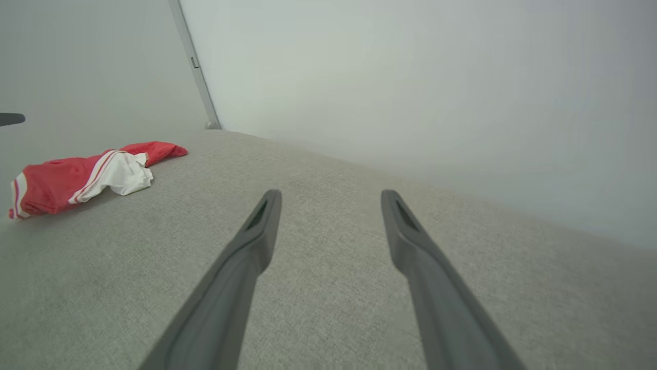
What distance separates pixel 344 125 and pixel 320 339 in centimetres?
50.2

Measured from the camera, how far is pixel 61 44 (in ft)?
1.880

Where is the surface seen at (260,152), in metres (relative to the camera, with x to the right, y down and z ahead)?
(-0.123, -0.056, 0.466)

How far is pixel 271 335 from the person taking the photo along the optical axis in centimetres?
18.7

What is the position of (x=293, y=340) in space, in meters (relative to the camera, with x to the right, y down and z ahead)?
(-0.024, 0.117, 0.183)

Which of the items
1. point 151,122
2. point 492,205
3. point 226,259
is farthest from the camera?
point 151,122

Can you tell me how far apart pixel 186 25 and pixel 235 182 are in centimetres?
72.2

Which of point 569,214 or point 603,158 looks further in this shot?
point 569,214

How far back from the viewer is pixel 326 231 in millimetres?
274

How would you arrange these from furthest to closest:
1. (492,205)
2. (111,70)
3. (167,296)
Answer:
(111,70) > (492,205) > (167,296)

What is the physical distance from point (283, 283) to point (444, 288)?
18.2cm

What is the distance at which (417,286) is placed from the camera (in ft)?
0.239

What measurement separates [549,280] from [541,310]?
0.039 metres

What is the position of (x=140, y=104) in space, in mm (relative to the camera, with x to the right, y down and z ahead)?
(-572, -240, 753)

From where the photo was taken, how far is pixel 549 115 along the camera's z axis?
14.59 inches

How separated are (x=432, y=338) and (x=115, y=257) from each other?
32.3cm

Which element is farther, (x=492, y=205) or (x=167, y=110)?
(x=167, y=110)

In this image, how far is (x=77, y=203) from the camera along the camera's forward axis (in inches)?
13.72

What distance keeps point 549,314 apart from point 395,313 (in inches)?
4.78

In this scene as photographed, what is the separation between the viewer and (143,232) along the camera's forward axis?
0.944 feet

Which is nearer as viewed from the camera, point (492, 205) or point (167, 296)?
point (167, 296)

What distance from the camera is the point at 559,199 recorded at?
413mm

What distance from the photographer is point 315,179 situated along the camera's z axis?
14.57 inches
